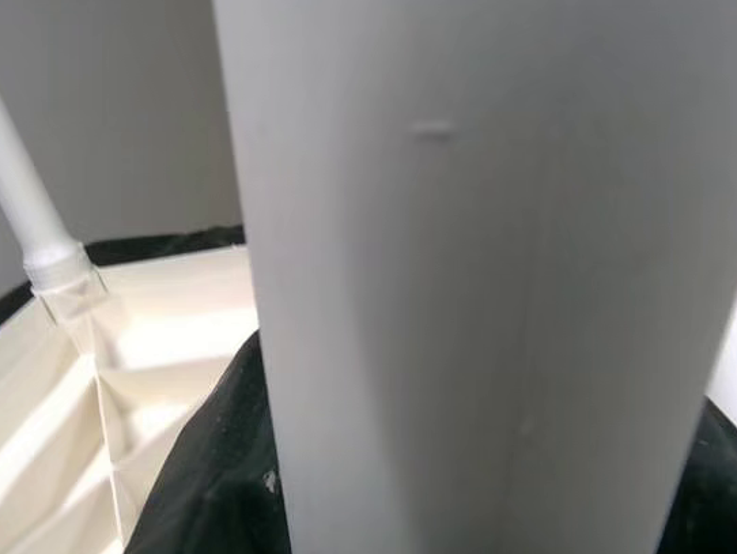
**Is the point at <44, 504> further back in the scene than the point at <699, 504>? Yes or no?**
yes

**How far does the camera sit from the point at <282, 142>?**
5.0 cm

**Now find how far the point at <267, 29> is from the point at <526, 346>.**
3.8 cm

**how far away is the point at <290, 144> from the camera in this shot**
5.0 cm

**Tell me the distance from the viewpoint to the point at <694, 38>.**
4.3 cm

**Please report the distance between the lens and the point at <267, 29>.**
4.7 cm

